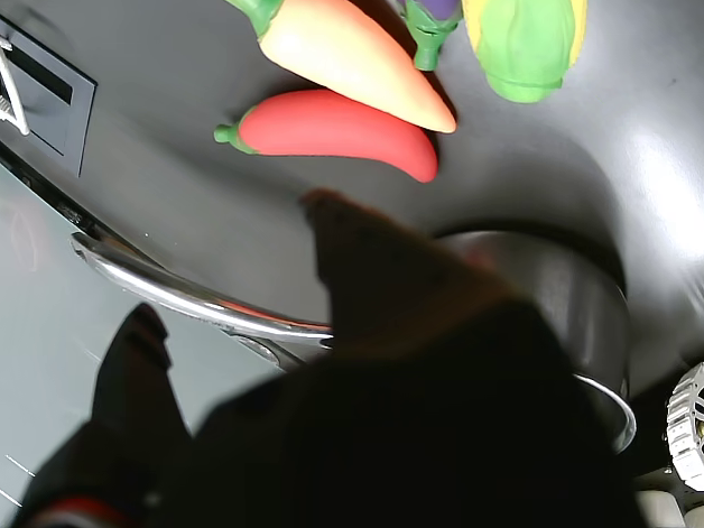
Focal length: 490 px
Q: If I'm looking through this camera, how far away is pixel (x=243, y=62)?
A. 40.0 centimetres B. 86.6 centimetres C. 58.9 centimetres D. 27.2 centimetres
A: D
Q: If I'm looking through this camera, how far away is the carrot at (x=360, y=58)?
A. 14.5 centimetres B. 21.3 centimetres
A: B
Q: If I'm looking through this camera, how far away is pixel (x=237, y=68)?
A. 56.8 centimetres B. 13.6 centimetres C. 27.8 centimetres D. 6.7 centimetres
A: C
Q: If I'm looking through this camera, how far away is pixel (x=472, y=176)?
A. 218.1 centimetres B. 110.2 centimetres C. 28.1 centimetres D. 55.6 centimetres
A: C
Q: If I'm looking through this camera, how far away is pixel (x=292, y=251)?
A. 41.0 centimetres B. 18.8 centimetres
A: A
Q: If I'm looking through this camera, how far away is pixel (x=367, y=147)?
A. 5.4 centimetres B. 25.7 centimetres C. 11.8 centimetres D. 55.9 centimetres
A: B
